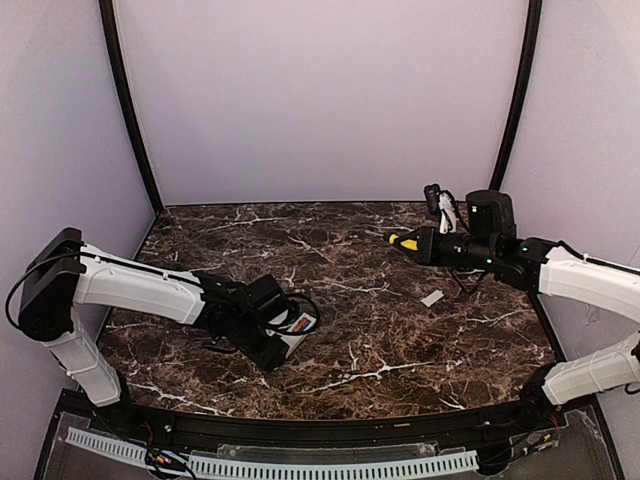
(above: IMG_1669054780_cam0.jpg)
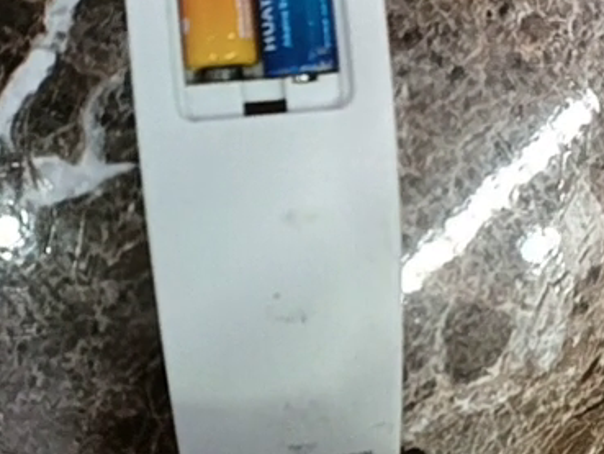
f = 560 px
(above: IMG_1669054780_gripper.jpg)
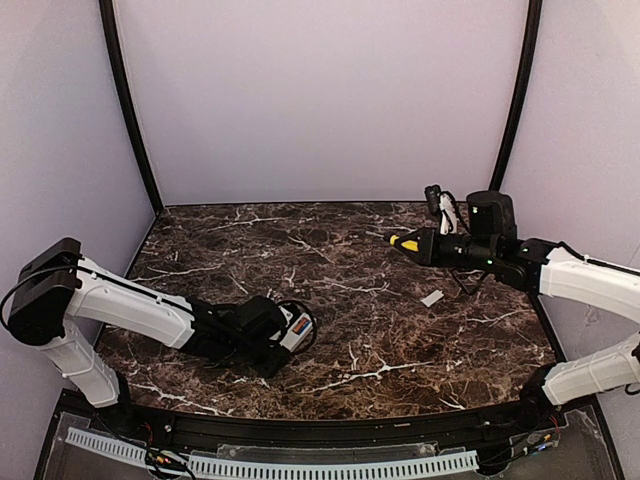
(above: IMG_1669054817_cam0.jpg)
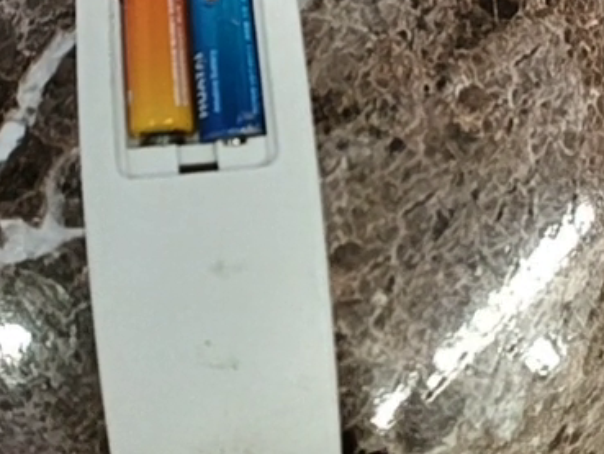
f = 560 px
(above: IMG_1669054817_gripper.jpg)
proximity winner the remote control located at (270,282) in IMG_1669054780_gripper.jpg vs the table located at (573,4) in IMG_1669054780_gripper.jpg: The remote control.
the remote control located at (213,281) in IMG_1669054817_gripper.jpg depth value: 81 mm.
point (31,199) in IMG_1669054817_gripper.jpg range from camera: 96 mm.
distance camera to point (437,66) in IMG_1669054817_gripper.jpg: 106 mm.
